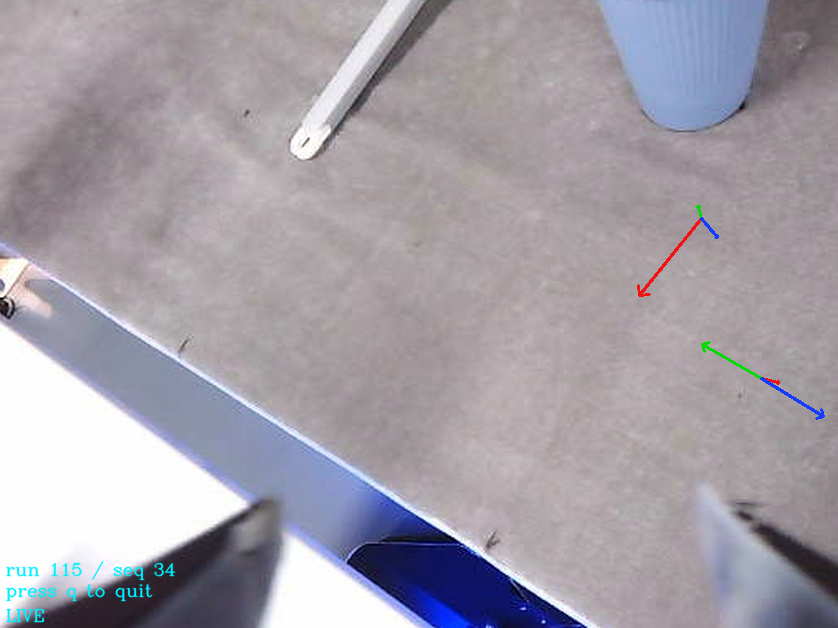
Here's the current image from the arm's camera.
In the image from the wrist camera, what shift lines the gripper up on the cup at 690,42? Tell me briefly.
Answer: Move the gripper 3.1 inches right and 3.4 inches up.
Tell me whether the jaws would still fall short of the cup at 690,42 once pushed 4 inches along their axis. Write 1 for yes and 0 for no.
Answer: 1
